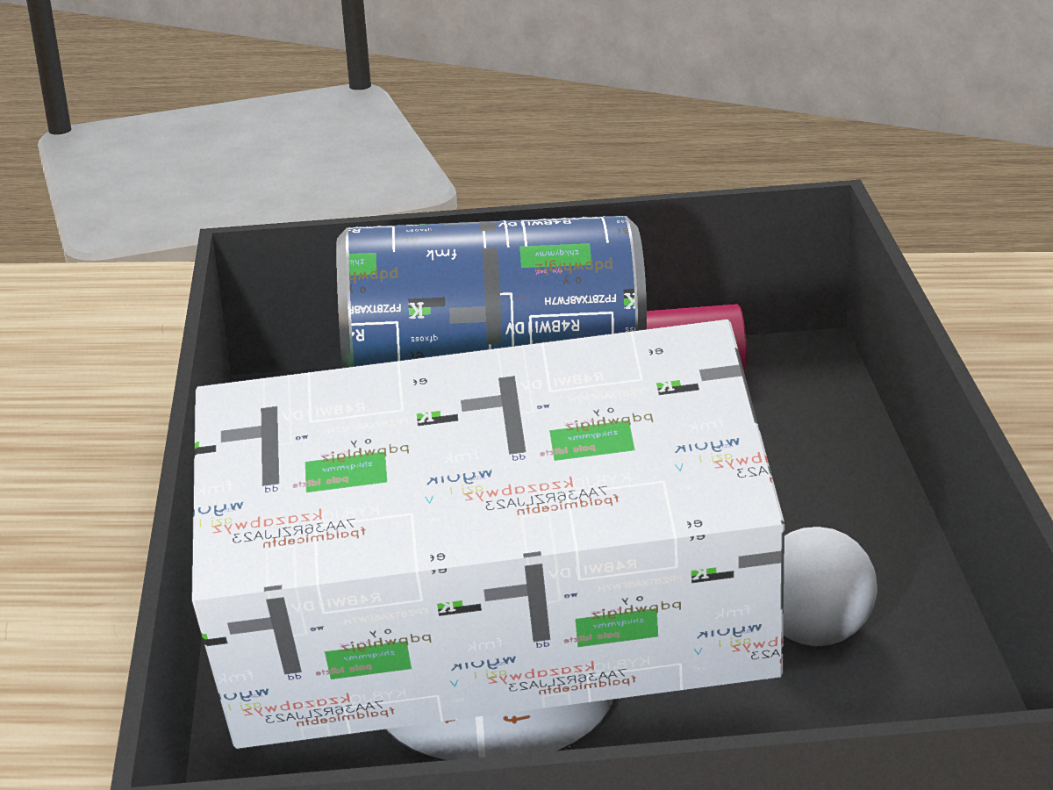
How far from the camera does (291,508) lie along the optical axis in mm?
648

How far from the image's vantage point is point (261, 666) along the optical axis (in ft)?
2.12

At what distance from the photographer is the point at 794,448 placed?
0.88 metres

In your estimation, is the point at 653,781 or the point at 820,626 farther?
the point at 820,626

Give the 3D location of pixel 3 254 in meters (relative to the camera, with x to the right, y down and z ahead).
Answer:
(-0.850, -0.229, 3.383)

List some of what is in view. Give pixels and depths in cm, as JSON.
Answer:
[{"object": "ball", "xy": [826, 586], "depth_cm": 72.9}, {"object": "box", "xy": [484, 534], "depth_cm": 63.4}]

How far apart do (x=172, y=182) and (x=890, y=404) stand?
5.341 feet

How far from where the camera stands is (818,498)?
84.3cm

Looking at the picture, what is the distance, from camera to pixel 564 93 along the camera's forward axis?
12.828 feet

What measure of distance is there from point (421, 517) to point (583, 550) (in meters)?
0.05

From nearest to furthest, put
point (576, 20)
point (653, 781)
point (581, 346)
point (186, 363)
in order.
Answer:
point (653, 781), point (581, 346), point (186, 363), point (576, 20)

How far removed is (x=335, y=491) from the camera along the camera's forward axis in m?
0.65

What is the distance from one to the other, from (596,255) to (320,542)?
9.11 inches

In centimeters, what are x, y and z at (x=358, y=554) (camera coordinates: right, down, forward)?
(-5.1, 4.8, 63.2)

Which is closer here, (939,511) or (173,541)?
(173,541)

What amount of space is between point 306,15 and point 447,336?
348.6 centimetres

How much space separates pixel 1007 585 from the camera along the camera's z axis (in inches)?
28.64

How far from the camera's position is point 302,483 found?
0.66 metres
